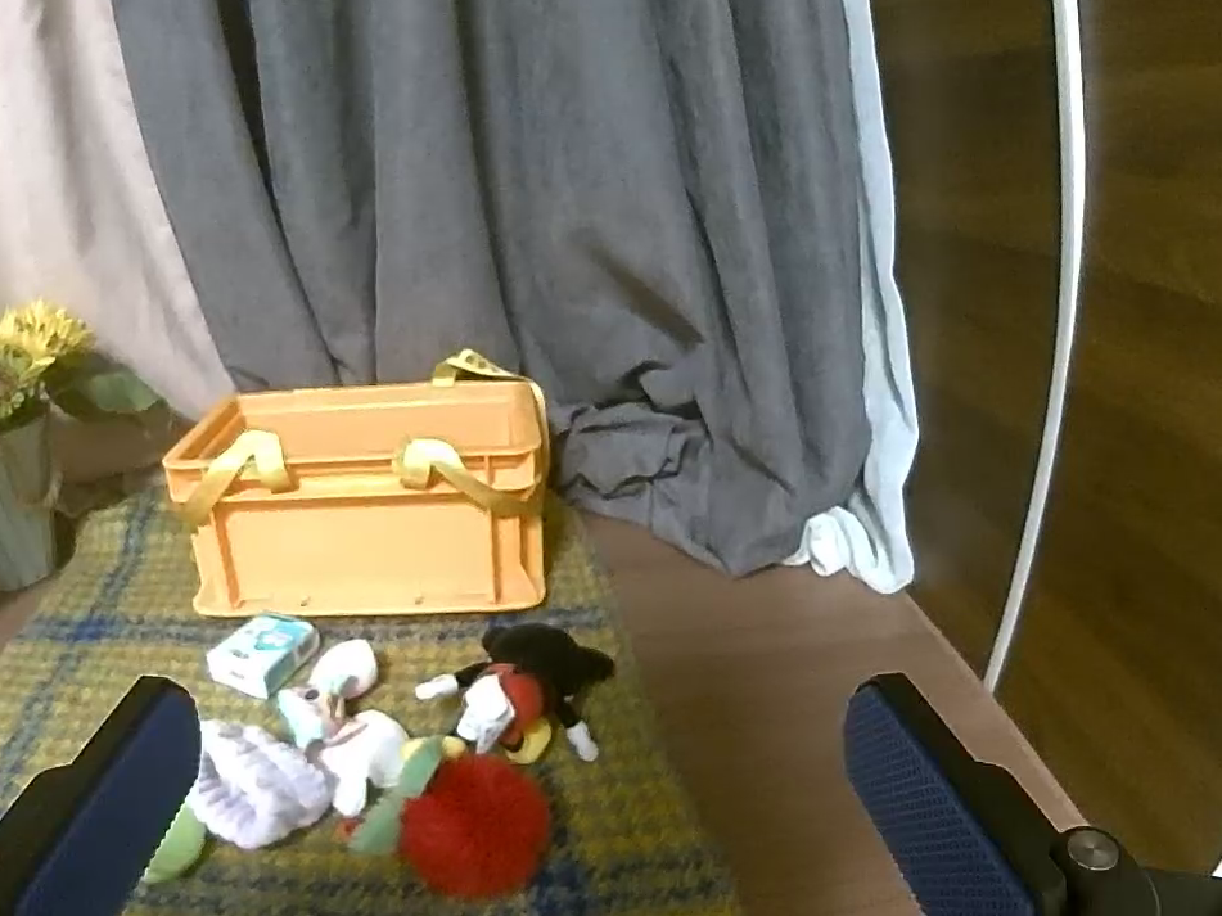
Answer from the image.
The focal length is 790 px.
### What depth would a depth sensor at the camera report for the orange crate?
about 22.8 in

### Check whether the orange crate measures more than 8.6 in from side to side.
yep

